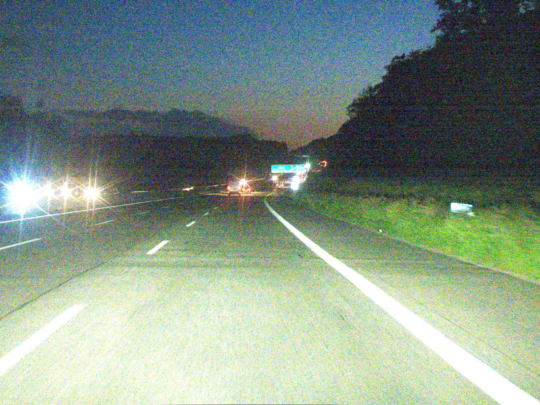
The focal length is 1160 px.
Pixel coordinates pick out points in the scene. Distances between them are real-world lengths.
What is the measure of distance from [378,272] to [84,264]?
5551mm

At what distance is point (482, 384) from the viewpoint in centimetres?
922

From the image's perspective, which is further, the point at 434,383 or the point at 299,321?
the point at 299,321

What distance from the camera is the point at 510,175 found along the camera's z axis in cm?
4281

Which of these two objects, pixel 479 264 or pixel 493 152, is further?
pixel 493 152

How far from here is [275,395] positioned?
8.50m

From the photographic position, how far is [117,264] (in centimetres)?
2204

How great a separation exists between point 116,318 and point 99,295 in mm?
2693

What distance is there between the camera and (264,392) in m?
8.73

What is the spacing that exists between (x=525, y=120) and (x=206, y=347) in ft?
115

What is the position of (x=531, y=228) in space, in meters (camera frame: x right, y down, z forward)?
(5.03, 0.49, 22.39)

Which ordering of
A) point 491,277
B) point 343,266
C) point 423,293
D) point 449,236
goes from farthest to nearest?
point 449,236
point 343,266
point 491,277
point 423,293

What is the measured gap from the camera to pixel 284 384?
29.6ft

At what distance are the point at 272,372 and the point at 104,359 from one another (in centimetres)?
158

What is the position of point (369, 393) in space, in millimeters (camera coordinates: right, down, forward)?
(744, 1428, 8714)

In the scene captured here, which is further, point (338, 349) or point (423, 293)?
point (423, 293)

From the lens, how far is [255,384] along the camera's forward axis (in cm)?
894

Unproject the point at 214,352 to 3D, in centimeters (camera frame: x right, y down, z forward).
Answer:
(-52, 138, 1074)

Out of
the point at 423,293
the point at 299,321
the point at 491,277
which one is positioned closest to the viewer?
the point at 299,321

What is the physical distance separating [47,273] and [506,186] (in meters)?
24.8

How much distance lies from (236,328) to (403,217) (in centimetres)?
2735

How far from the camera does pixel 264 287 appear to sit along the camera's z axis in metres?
17.6

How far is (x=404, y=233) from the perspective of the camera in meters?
37.1
